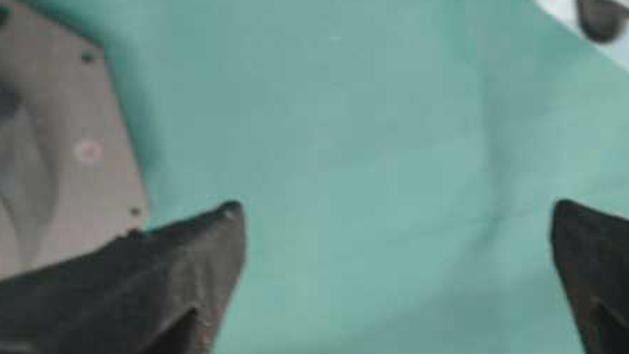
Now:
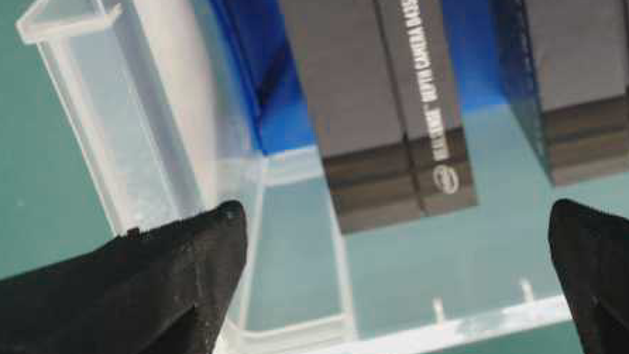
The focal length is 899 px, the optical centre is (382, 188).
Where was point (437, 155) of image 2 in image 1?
out of view
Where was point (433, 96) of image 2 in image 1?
out of view
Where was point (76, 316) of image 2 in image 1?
on the gripper
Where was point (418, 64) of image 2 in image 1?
out of view
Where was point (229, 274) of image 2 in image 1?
on the gripper
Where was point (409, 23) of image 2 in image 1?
out of view
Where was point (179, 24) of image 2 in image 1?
out of view
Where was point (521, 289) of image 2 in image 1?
out of view
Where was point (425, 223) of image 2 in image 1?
out of view
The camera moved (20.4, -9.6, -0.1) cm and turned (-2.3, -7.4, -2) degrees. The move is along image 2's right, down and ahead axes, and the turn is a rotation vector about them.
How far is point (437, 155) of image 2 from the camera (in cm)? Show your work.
Match in image 1: out of view, so can't triangulate
Depth ~ 31.9 cm
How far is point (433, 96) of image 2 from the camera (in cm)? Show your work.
Match in image 1: out of view, so can't triangulate
Depth ~ 31.0 cm
